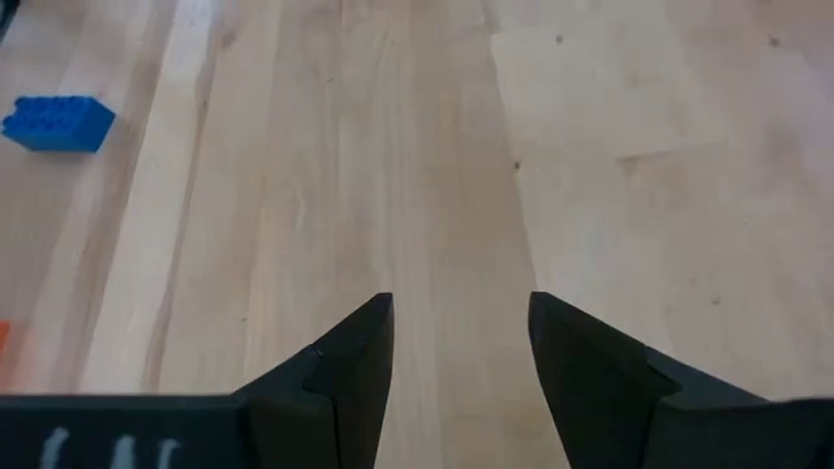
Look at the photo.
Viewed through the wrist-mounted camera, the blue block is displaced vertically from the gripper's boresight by 30 mm up.
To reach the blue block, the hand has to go left.
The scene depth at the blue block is 272 mm.
